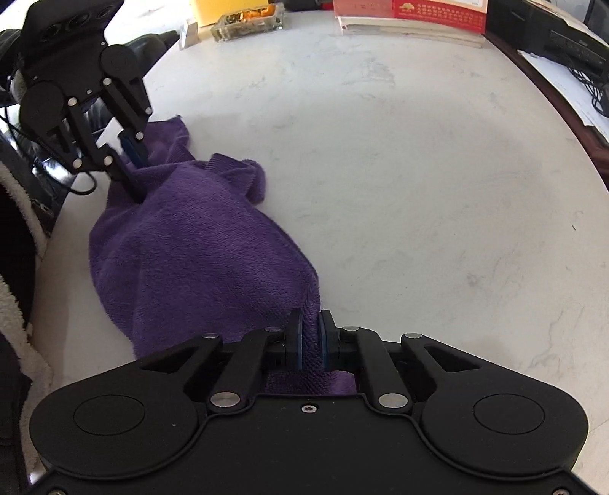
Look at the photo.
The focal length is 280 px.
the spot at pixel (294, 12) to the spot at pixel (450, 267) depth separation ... 35.2cm
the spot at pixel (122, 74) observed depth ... 18.4cm
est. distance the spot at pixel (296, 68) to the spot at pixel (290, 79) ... 3.7cm
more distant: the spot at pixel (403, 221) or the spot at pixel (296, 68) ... The spot at pixel (296, 68)
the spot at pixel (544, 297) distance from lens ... 18.1cm
